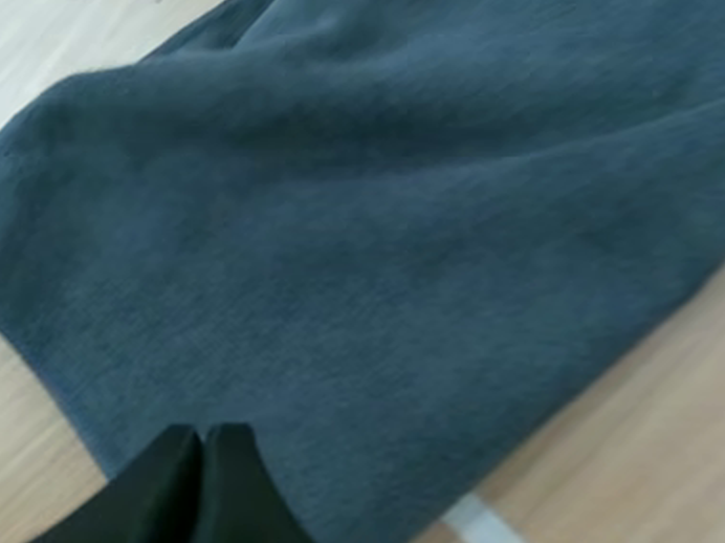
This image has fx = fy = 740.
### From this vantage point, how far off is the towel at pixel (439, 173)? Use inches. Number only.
10.4

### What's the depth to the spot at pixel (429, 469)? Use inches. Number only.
8.7

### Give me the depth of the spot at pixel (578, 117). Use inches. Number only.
10.7

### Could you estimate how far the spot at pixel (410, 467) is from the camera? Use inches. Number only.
8.7

